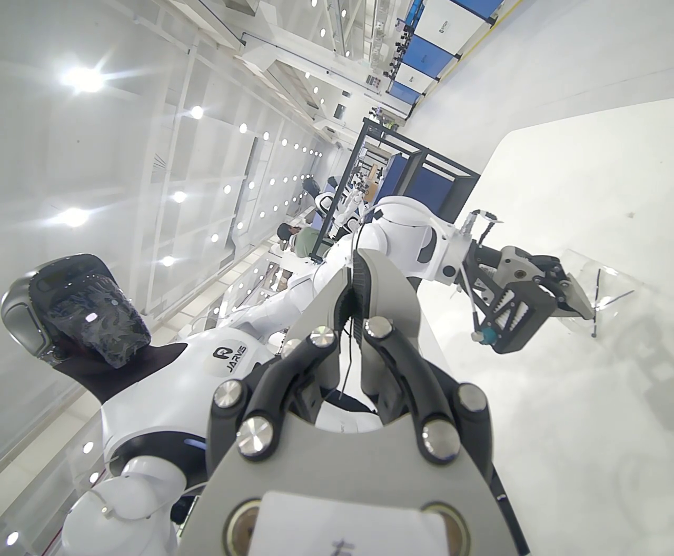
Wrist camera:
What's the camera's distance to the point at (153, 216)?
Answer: From the viewpoint of this photo, the point at (153, 216) is 407 cm away.
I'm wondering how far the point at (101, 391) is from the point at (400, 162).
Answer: The direct distance between the point at (400, 162) and the point at (101, 391) works out to 183 cm.
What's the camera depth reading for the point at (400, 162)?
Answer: The point at (400, 162) has a depth from the camera of 172 cm.
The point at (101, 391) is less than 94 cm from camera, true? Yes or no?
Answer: Yes
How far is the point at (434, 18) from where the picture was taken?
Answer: In camera coordinates, the point at (434, 18) has a depth of 350 cm.
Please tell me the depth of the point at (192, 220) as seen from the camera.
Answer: The camera sees the point at (192, 220) at a depth of 498 cm.
